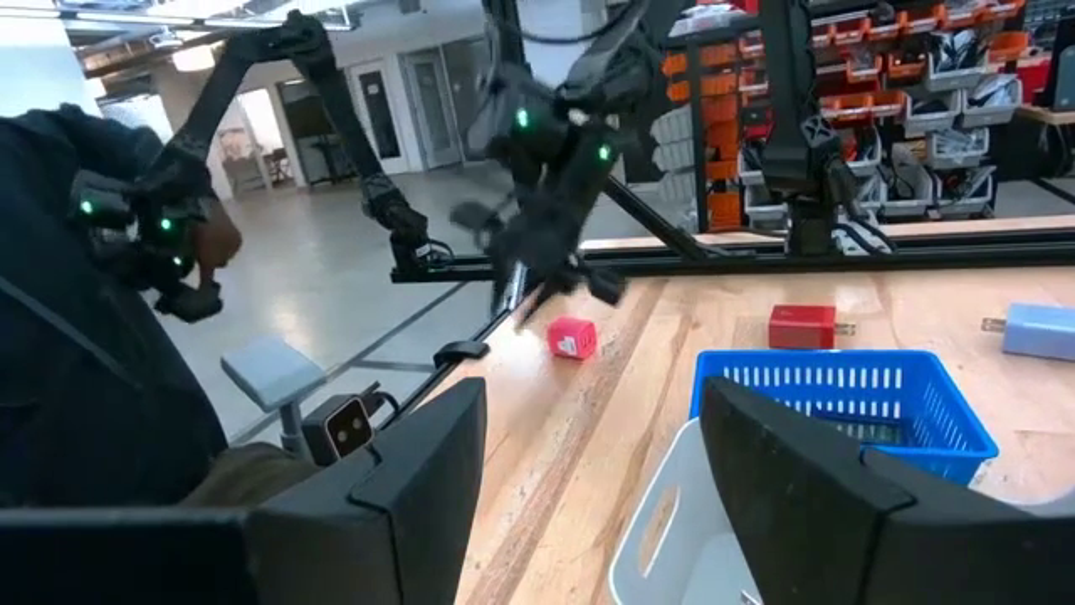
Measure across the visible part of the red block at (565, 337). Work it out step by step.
Physical size ≈ 4.7 cm
Endpoints: (548, 337), (595, 337)
Size in pixels = 595 - 548 = 47 px
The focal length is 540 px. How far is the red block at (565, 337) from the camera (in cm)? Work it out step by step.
Distance = focal length * physical size / size in pixels = 540 * 4.7 / 47 = 54.0 cm
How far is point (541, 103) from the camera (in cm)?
44.8
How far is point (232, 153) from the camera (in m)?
4.325
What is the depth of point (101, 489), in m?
0.520
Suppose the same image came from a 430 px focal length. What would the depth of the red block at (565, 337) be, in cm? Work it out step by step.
Distance = focal length * physical size / size in pixels = 430 * 4.7 / 47 = 43.0 cm
